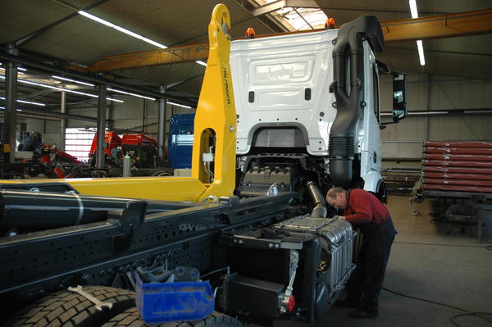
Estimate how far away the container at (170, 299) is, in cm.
129.7
